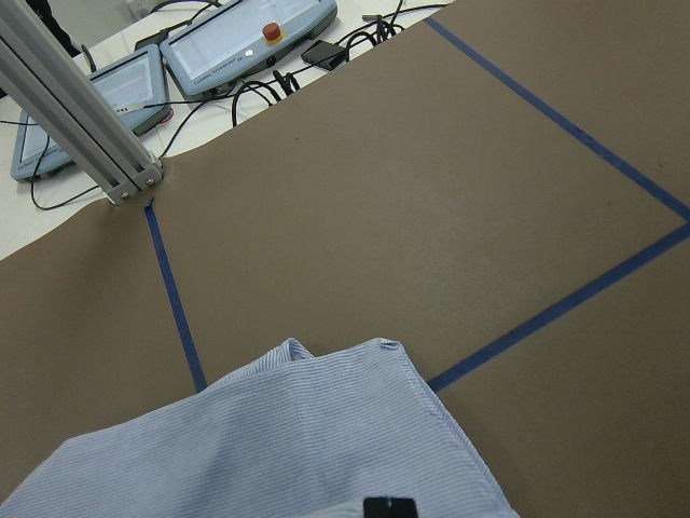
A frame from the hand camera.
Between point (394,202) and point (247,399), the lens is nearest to point (247,399).
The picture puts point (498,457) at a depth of 0.32 m.
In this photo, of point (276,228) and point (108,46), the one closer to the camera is point (276,228).
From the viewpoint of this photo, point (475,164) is 0.46 m away.
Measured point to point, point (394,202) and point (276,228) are 0.12 m apart.
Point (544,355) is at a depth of 0.35 m.
